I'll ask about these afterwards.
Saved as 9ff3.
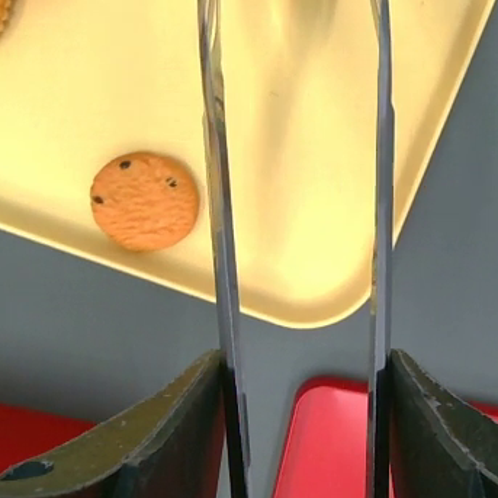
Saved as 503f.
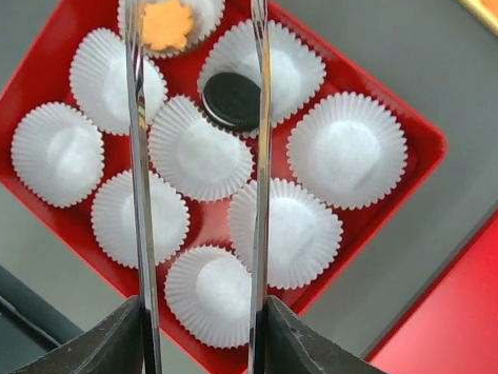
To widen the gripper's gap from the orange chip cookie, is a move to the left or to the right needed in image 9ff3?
right
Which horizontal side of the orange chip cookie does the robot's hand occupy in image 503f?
right
